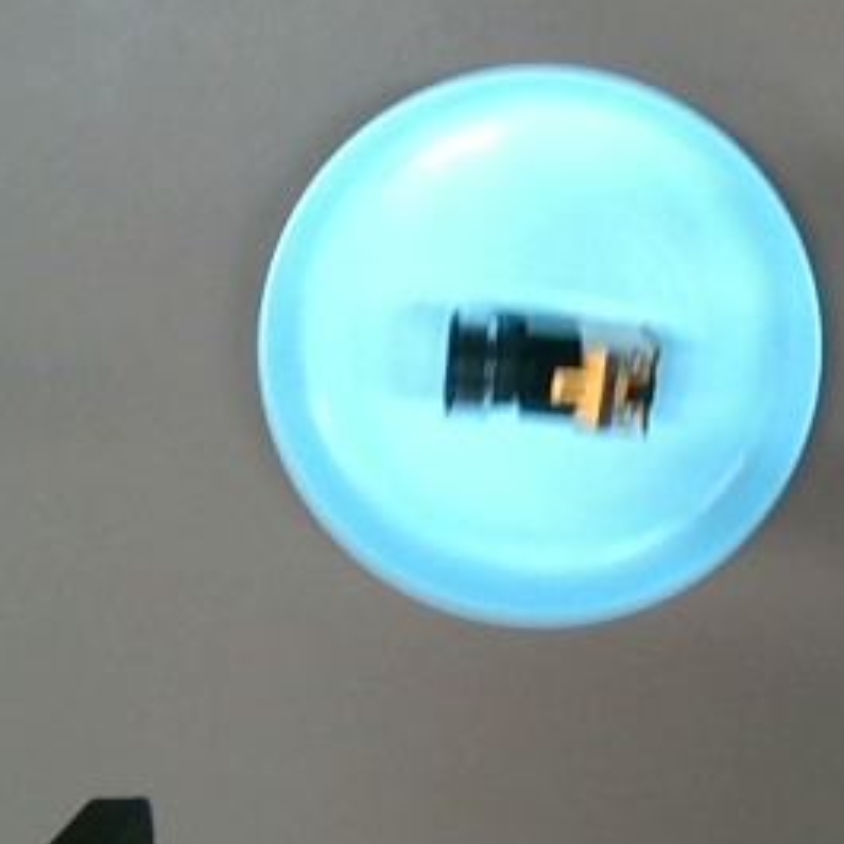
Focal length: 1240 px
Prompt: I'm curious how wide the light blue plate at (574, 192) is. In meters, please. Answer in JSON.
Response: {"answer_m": 0.185}

